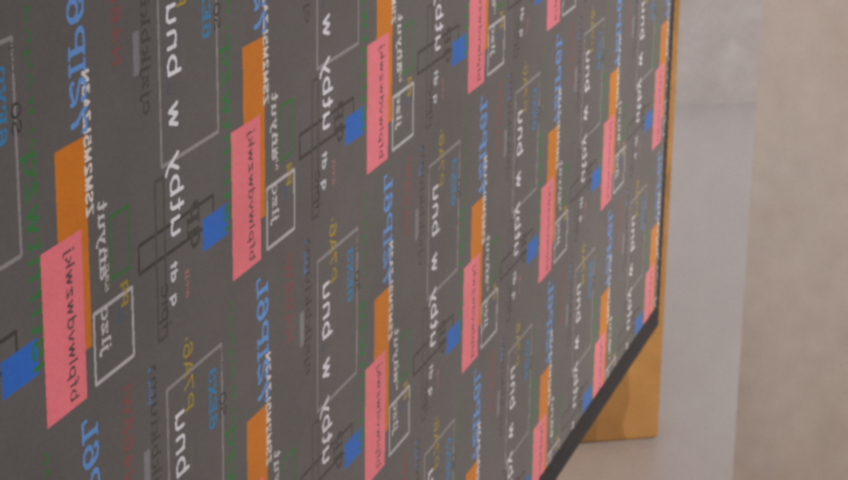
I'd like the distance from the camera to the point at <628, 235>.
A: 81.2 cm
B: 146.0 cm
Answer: A
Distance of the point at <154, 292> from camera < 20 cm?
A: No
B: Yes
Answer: A
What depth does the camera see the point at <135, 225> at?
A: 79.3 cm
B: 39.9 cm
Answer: B
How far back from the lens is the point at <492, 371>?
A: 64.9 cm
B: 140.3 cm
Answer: A
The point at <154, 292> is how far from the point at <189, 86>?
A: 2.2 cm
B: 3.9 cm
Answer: B
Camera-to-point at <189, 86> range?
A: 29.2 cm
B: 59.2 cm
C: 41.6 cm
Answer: C
